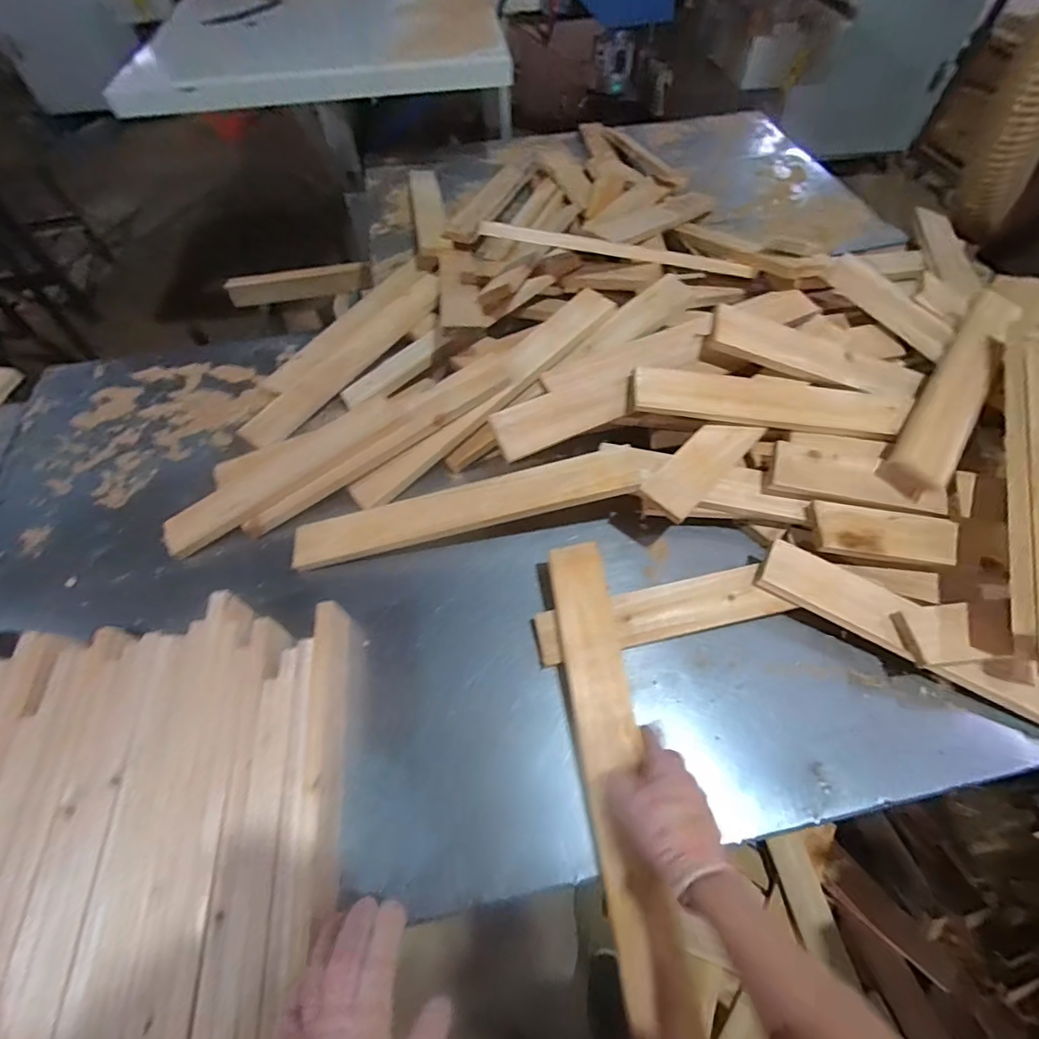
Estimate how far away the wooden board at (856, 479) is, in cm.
69.0
